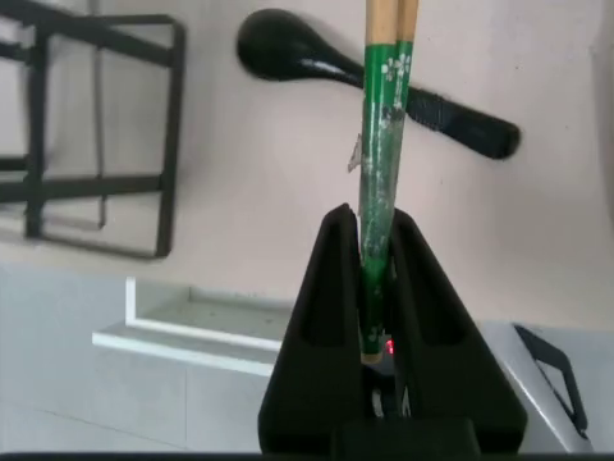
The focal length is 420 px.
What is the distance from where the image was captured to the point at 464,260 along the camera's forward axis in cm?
21.7

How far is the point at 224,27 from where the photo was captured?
0.262 meters

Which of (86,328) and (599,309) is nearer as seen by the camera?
(599,309)

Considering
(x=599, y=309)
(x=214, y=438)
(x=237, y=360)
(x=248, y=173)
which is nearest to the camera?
(x=599, y=309)

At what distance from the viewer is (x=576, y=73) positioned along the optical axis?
195 millimetres

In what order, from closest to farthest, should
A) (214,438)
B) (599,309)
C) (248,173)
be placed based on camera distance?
(599,309) < (248,173) < (214,438)

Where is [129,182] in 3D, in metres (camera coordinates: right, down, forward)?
(-0.101, -0.027, 0.245)

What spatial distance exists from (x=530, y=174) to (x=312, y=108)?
12.5 centimetres

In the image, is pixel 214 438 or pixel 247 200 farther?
pixel 214 438

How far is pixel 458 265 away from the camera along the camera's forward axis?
0.218 meters

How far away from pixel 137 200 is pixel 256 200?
84 millimetres

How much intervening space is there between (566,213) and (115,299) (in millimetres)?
1323

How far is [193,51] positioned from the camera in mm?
270

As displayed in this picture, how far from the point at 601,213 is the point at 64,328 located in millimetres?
1534

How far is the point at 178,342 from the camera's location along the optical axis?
60.9 cm

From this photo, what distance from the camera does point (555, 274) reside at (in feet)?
0.661

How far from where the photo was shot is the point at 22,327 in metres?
1.439

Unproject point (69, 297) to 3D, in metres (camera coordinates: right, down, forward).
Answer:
(-0.732, 0.208, 1.336)

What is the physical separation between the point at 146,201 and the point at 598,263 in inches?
10.43

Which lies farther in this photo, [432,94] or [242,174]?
[242,174]

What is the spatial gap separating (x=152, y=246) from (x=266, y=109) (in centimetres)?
11.6

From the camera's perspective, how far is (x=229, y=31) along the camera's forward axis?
0.854 ft

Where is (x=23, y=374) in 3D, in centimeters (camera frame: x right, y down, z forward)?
(-97.1, 49.6, 149.2)
